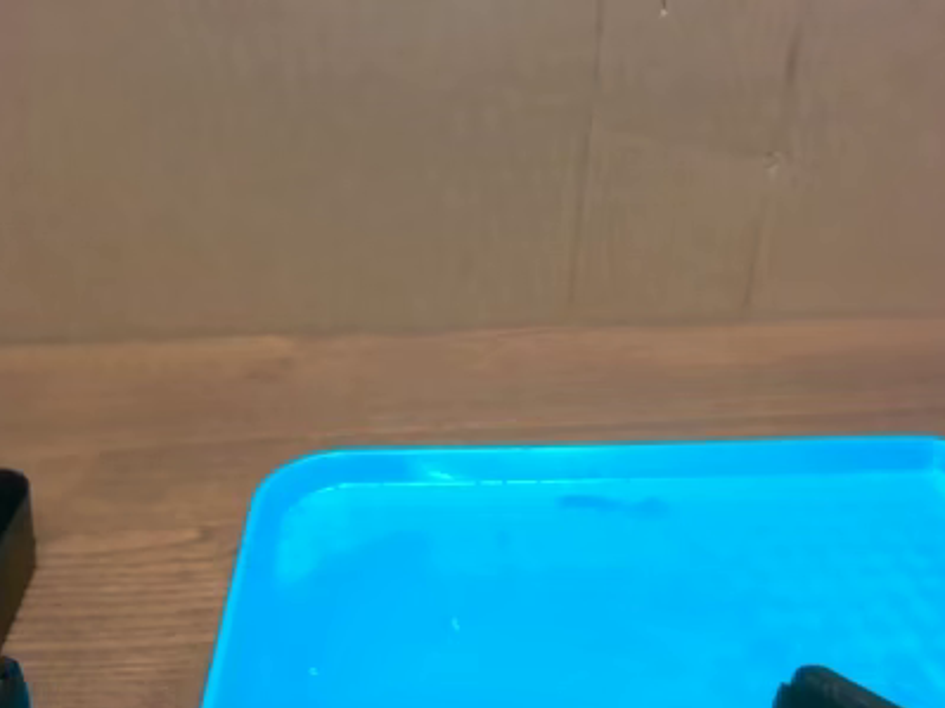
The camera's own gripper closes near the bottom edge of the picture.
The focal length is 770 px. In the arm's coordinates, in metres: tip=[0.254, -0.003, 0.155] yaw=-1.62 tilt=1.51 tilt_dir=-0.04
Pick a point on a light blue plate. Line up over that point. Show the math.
Light blue plate: pixel (526, 616)
Going straight down, the gripper lands: below the image
Offset right in the image ≈ 0.052 m
Offset up in the image ≈ 0.184 m
Image right, in the arm's axes = (cos(yaw), sin(yaw)) = (cos(-1.62), sin(-1.62)) = (-0.049, -0.999)
Image up, in the arm's axes = (-sin(yaw), cos(yaw)) = (0.999, -0.049)
Move = offset right · image right + offset up · image up = 0.052 · (-0.049, -0.999) + 0.184 · (0.999, -0.049) = (0.181, -0.061) m
Goal = tip + move = (0.254, -0.003) + (0.181, -0.061) = (0.435, -0.064) m
Distance to move = √(0.181² + (-0.061)²) = 0.191 m
Lined up before the move (within 0.02 m)? 0.191 ≥ 0.02, so no
